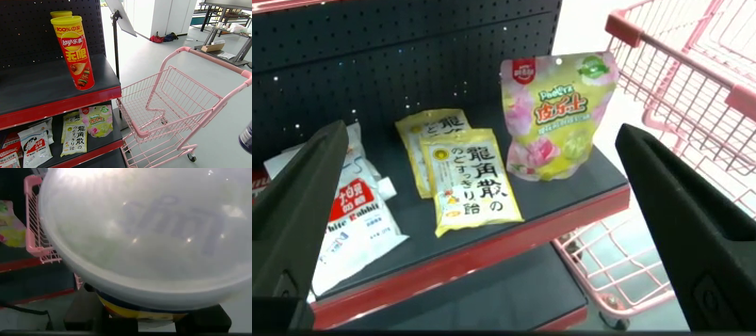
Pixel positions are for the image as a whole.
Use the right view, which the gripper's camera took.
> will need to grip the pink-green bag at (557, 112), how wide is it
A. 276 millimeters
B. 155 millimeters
B. 155 millimeters
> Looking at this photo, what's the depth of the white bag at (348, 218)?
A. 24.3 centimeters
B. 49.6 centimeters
B. 49.6 centimeters
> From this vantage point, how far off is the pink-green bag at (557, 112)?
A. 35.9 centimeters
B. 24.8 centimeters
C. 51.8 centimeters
C. 51.8 centimeters
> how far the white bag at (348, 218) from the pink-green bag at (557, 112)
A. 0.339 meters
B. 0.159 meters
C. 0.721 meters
A. 0.339 meters
